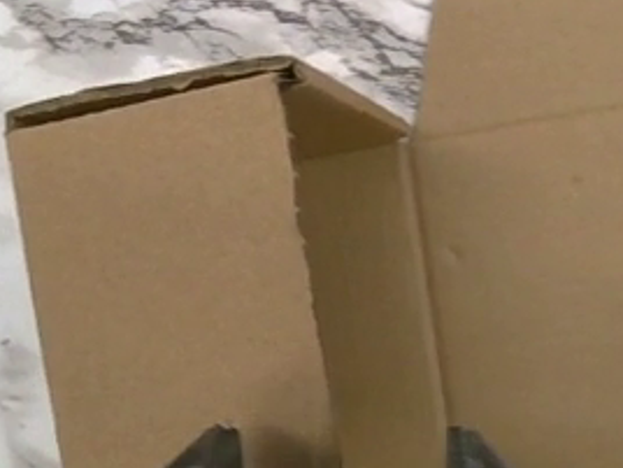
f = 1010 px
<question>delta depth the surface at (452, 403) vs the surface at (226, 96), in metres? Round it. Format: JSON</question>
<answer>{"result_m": 0.09}</answer>
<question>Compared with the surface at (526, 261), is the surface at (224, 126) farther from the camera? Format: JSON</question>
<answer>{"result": false}</answer>
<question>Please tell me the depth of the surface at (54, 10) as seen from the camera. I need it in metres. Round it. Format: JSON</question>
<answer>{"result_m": 0.27}</answer>
